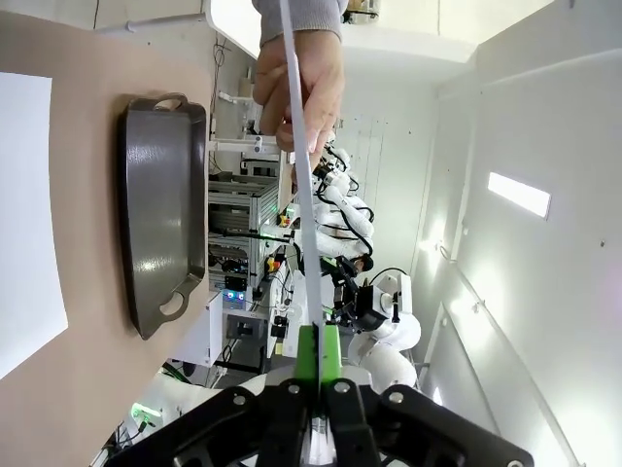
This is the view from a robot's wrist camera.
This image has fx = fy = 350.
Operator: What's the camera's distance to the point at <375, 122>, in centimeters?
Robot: 464.6
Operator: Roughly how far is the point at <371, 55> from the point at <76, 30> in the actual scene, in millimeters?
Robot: 4013
